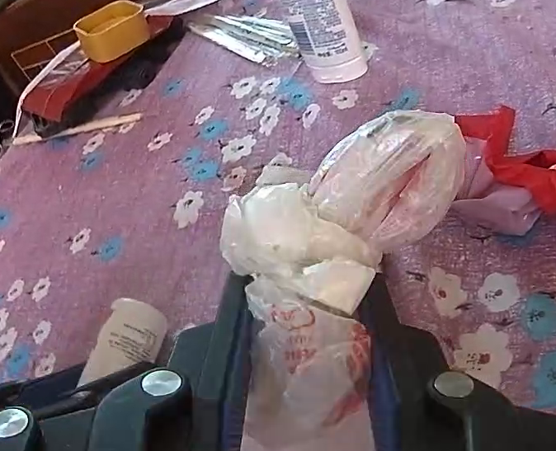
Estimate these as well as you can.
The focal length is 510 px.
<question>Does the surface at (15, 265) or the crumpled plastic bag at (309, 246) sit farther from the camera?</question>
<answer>surface at (15, 265)</answer>
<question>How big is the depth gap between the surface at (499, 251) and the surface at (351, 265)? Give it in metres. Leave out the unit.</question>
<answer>0.098</answer>
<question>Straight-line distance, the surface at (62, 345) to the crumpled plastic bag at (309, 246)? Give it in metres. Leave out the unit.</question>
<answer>0.228</answer>
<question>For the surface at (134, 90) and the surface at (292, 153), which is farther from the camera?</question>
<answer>surface at (134, 90)</answer>
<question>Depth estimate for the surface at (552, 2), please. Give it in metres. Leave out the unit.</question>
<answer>0.294</answer>
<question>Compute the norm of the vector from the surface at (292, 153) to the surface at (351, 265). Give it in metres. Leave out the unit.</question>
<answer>0.203</answer>
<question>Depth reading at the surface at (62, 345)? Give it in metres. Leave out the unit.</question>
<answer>0.279</answer>
